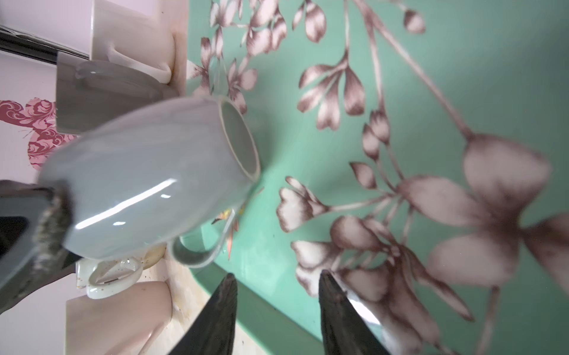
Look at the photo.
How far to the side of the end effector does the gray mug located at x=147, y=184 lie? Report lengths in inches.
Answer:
2.6 in to the left
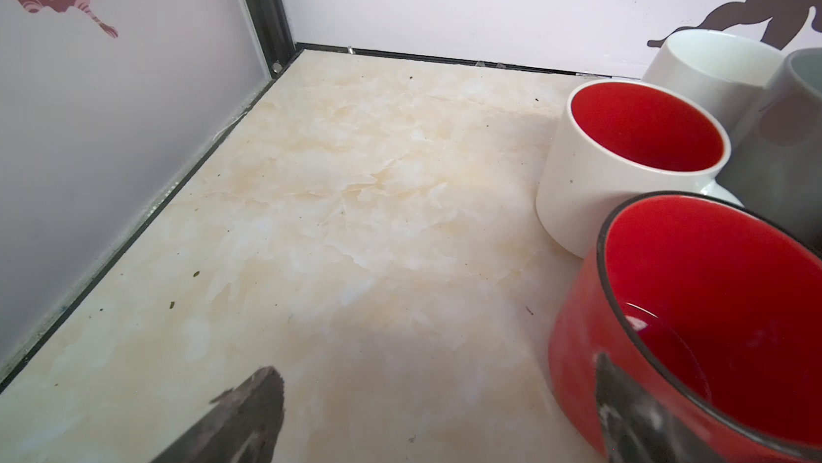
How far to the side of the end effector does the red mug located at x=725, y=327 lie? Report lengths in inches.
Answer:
5.4 in to the right
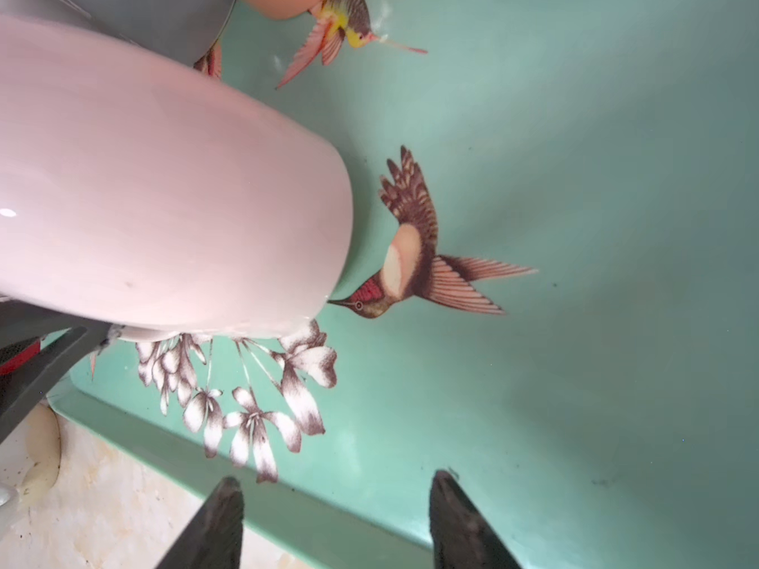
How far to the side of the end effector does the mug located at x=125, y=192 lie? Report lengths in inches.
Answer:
2.0 in to the left
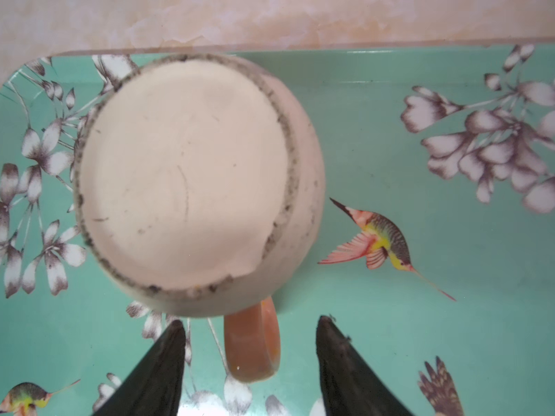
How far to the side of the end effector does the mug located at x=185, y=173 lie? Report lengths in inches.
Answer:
0.8 in to the left
